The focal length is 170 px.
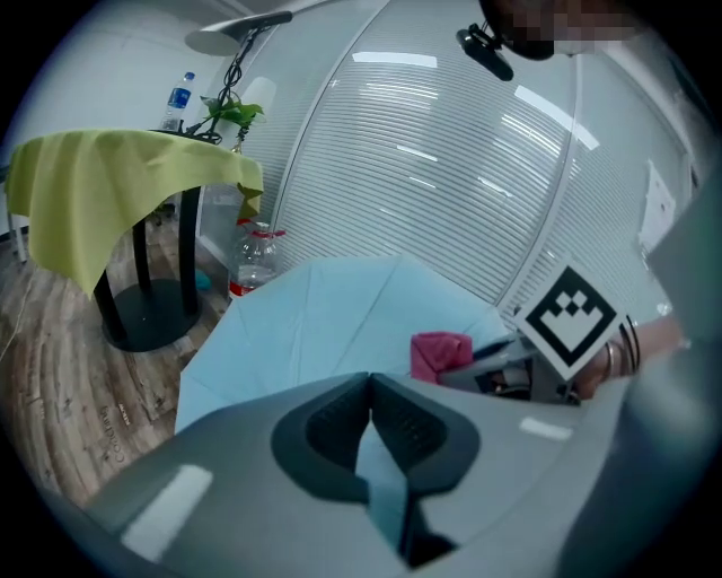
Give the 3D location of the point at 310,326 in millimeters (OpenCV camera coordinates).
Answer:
(-90, 65, 271)

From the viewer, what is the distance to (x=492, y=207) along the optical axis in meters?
0.50

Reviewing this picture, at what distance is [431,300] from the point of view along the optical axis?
315 millimetres

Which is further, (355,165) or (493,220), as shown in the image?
(355,165)

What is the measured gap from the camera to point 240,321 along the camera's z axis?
31.7 centimetres

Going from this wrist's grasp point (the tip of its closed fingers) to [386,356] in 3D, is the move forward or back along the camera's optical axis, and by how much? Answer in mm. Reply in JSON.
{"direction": "forward", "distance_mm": 123}

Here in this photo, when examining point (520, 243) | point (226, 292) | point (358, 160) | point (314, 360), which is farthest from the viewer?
point (226, 292)

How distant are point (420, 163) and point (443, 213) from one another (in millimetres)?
221

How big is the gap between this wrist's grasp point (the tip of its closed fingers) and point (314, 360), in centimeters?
15.0

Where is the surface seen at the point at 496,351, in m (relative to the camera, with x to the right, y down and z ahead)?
(0.166, 0.081, 0.175)

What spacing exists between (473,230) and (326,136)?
0.79 m

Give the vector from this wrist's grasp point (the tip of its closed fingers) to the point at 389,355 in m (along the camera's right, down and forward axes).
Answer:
(0.028, 0.044, 0.124)

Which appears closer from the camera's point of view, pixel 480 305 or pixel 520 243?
pixel 480 305

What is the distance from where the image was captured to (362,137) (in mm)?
596

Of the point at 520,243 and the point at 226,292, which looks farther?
the point at 226,292

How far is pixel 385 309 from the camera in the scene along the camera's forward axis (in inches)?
11.46

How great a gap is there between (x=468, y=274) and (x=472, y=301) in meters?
0.32

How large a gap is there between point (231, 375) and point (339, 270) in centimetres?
29.6

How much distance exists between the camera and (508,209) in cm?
48.1

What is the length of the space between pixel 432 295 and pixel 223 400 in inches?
16.54

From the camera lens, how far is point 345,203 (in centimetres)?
70.3

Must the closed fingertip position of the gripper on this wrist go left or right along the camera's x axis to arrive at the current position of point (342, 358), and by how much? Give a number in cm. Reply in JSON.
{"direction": "left", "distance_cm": 4.0}

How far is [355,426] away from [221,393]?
0.921 feet

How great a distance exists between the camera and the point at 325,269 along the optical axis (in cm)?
38.9

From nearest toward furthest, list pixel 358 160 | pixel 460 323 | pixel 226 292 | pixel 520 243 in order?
pixel 460 323
pixel 520 243
pixel 358 160
pixel 226 292

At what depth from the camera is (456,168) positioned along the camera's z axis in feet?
1.68

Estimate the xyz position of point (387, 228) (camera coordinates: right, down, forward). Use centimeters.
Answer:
(9.2, -24.0, 66.6)
